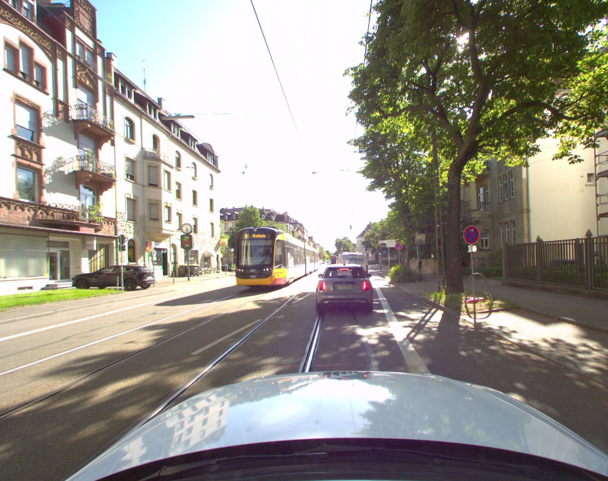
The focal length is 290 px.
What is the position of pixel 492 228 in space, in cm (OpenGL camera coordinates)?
(1728, 109, -2485)

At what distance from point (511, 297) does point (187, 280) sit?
2554cm

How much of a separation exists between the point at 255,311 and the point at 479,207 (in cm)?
2727

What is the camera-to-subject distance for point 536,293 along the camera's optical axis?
982cm

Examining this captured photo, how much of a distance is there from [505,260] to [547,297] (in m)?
5.07

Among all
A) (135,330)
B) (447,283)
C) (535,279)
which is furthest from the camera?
(535,279)

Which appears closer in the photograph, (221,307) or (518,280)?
(221,307)

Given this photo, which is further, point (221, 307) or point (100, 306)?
point (100, 306)

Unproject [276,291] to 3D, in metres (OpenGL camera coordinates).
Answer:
(-1.30, -2.65, -15.49)

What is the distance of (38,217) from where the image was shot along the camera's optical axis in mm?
19732

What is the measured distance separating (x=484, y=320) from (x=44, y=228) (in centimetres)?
2286

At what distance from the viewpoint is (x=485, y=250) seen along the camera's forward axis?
2474 centimetres

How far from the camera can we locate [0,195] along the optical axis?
17908 mm

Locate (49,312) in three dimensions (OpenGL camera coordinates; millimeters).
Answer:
(-8900, -2567, -11635)

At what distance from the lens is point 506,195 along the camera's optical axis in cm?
2309

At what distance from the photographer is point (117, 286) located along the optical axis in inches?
715

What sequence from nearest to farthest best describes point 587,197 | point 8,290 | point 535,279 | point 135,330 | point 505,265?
point 135,330, point 535,279, point 505,265, point 8,290, point 587,197

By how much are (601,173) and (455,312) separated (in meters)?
12.6

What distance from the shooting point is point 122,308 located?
11.8 m

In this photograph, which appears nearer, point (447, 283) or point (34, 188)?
point (447, 283)

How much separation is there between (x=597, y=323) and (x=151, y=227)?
3144 centimetres

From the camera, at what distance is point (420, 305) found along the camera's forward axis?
9681mm

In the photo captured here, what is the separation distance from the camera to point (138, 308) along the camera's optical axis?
1157 centimetres
